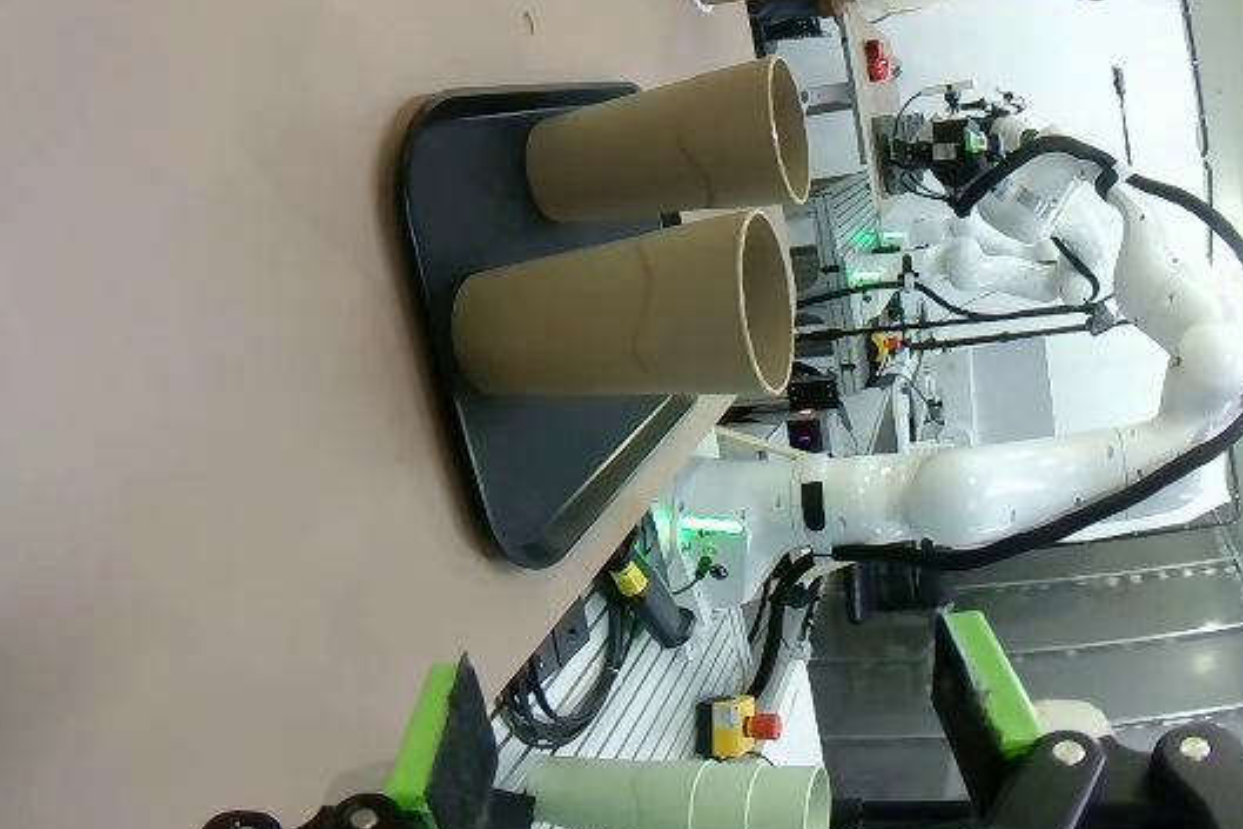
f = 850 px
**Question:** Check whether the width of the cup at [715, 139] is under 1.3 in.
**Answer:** no

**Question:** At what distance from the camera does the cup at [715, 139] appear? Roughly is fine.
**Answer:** 18 in

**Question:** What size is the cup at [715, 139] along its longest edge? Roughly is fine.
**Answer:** 7 in

